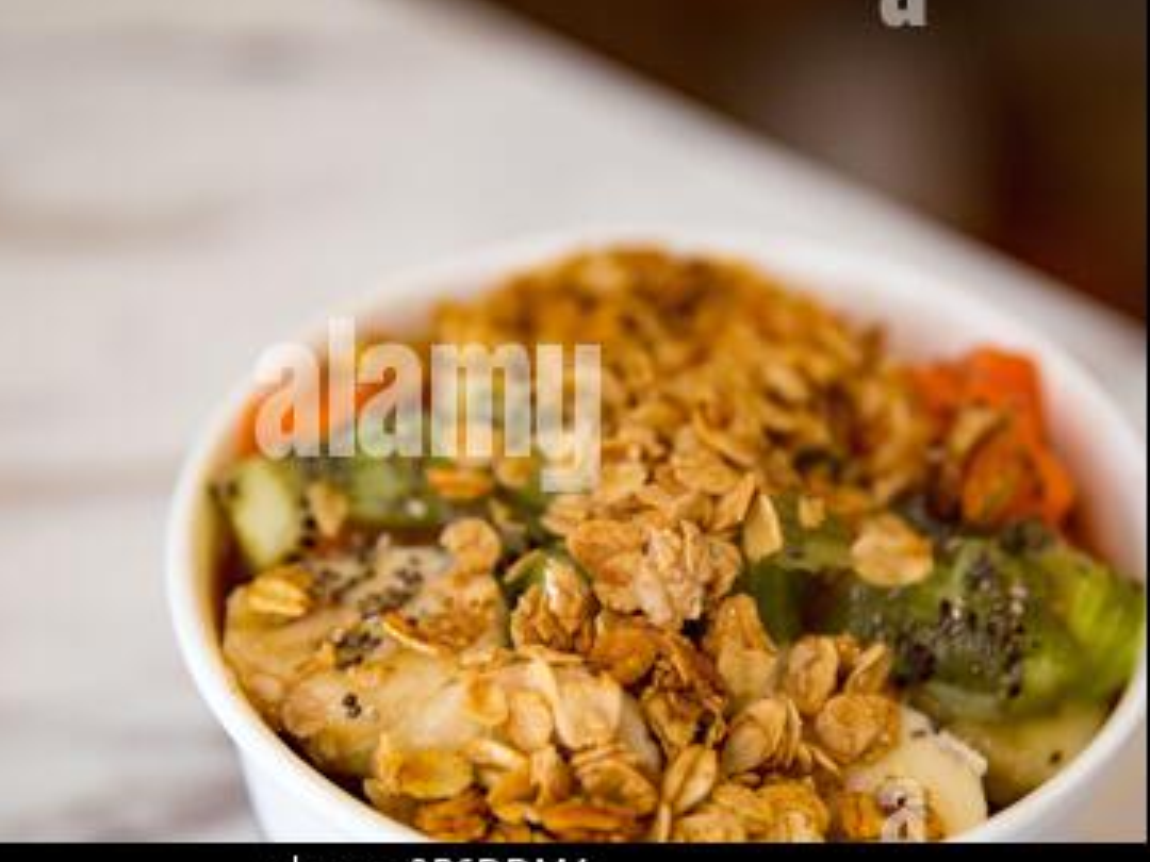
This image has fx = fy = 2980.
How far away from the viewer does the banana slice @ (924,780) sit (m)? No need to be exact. 0.40m.
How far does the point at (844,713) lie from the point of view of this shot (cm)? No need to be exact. 40cm.
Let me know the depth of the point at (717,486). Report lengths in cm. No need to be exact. 42cm.
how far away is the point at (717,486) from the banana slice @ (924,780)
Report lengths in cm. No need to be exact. 5cm.
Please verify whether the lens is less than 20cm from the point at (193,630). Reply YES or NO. NO.
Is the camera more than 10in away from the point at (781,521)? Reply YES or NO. YES.
